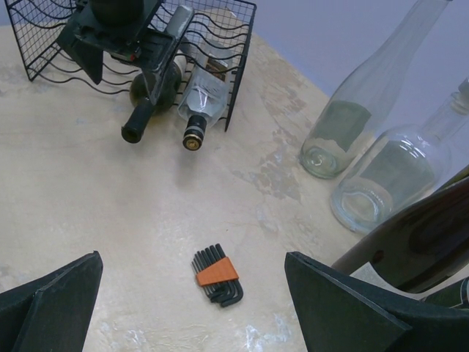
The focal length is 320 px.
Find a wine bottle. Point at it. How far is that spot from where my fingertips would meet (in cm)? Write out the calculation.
Where the fingertips would meet: at (193, 258), depth ≈ 14.6 cm
Wine bottle: at (424, 243), depth ≈ 28.4 cm
Ahead = object depth - fingertip depth = 28.4 - 14.6 = 13.8 cm
Right of the fingertips ≈ 20.6 cm
Down from the fingertips ≈ 2.2 cm
Total distance = √(ahead² + right² + down²) = √(13.8² + 20.6² + 2.2²) = 24.9 cm
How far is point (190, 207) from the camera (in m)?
0.460
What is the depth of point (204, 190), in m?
0.483
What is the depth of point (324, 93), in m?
0.720
